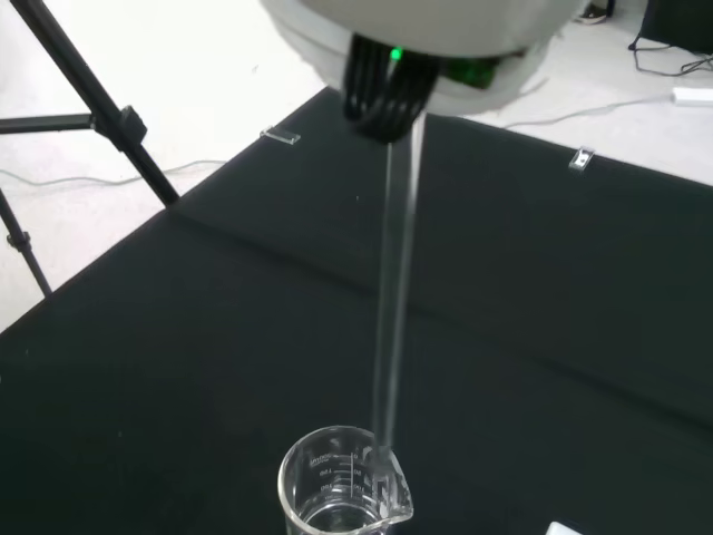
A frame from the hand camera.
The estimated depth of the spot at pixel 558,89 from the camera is 257.4 cm.
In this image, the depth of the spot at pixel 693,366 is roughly 56.7 cm.
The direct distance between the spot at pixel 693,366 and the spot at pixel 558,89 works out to 219.5 cm.
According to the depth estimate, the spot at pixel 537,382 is 54.9 cm from the camera.
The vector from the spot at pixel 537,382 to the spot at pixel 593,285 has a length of 13.9 cm.
